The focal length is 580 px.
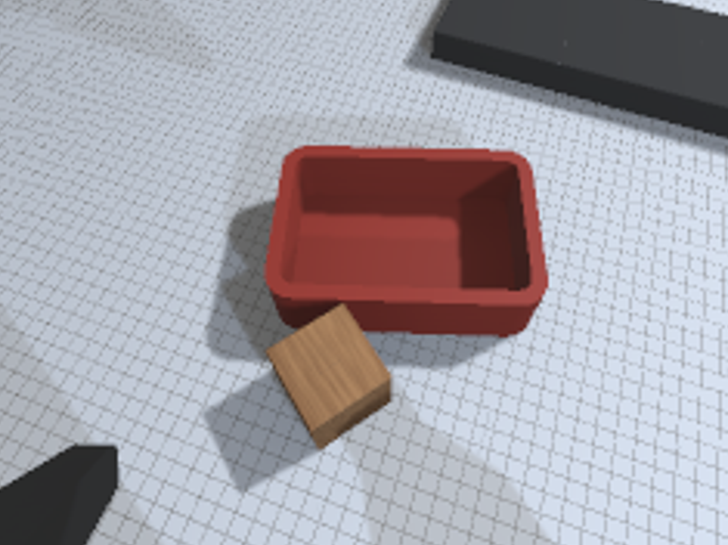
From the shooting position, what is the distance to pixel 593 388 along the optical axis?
12.28 inches

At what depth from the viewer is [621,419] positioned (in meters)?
0.305

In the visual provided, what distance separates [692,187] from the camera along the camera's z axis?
0.364 metres

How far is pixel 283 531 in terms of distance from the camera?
0.949ft

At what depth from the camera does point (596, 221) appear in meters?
0.356

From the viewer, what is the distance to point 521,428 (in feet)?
1.000
